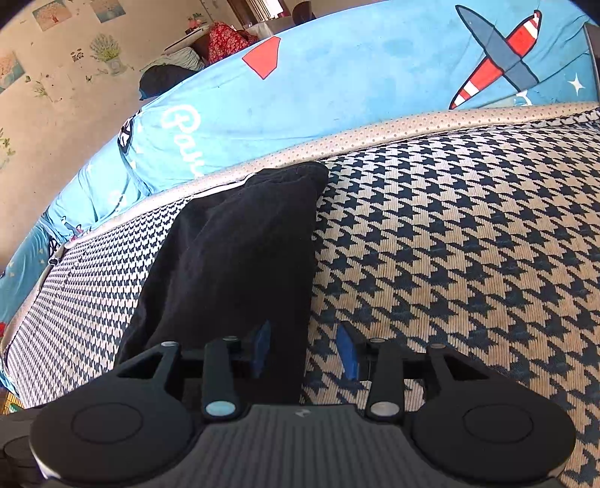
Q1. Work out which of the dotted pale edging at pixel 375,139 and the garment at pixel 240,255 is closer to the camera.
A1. the garment

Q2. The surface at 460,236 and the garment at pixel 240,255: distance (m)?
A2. 0.17m

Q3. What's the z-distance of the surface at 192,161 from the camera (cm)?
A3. 43cm

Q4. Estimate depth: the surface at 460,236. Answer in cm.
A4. 18cm

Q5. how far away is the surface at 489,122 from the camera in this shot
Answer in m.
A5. 0.24m

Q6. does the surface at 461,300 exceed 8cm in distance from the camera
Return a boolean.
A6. true

